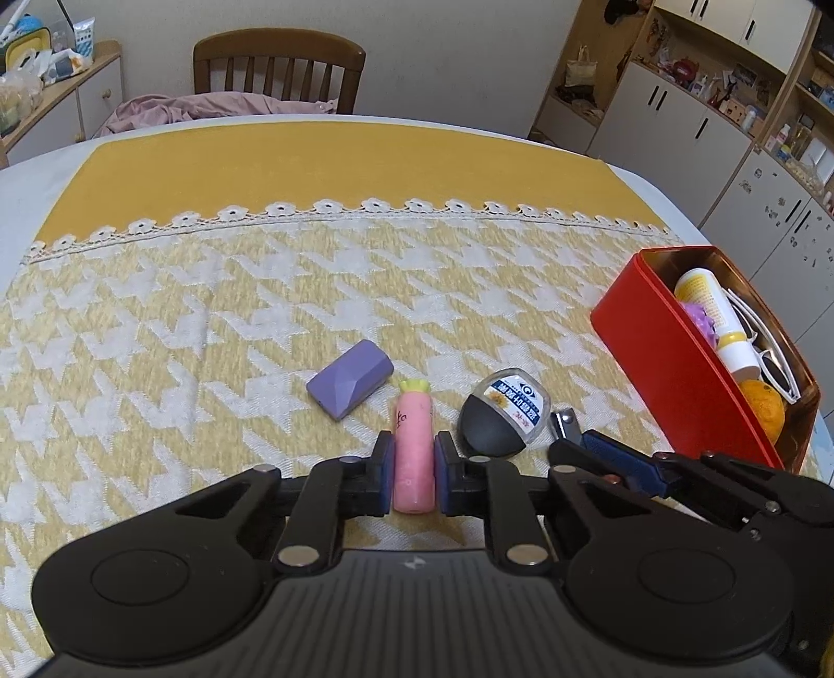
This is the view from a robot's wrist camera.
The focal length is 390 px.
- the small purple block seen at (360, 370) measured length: 3.8 cm.
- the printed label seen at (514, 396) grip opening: 2.9 cm.
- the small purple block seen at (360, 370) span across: 2.2 cm.
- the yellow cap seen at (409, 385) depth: 17.6 cm.
